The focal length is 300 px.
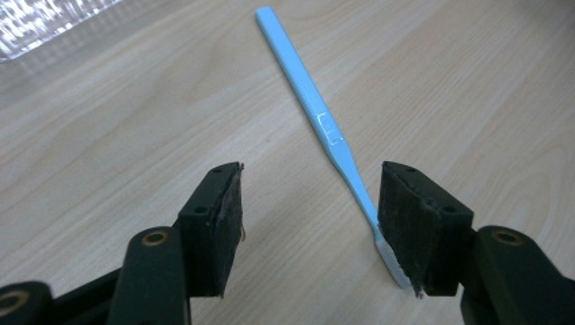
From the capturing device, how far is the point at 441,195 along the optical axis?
0.250 ft

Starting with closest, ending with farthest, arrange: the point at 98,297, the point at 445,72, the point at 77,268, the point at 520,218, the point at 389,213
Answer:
the point at 98,297
the point at 389,213
the point at 77,268
the point at 520,218
the point at 445,72

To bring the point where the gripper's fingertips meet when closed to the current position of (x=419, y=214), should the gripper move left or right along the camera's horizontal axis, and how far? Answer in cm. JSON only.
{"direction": "right", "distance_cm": 2.5}

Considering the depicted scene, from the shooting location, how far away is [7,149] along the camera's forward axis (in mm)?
144

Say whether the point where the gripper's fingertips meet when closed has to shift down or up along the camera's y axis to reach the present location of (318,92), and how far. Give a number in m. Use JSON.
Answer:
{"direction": "up", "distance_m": 0.049}

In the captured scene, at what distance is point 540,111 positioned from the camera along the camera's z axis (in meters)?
0.204

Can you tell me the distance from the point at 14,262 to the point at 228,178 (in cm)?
11.6

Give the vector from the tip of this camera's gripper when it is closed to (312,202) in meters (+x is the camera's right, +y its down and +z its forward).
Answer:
(0.004, 0.014, 0.044)

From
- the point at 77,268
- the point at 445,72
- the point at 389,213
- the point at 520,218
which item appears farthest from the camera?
the point at 445,72

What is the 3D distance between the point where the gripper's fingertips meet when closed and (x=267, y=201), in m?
0.047

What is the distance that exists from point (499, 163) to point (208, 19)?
0.679 feet

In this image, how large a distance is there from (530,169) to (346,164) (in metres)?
0.124

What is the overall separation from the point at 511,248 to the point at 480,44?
0.214m

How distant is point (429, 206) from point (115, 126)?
154mm

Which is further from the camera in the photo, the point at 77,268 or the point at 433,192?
the point at 77,268

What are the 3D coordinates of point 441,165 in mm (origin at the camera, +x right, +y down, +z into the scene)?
(93, 2, 177)

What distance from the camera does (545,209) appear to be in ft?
0.584

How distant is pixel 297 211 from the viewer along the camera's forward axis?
155 mm

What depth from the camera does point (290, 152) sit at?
166 millimetres

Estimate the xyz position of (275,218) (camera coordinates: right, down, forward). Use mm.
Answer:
(-6, 29, 152)

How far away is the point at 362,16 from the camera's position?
0.210m

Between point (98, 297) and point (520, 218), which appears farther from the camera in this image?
point (520, 218)

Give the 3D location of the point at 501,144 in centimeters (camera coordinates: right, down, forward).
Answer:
(13.9, -1.2, 18.9)

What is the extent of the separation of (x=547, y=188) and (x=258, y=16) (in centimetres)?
21.2

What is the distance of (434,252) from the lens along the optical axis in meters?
0.071

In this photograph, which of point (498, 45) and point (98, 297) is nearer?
point (98, 297)

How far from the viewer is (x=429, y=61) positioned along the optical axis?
0.204 m
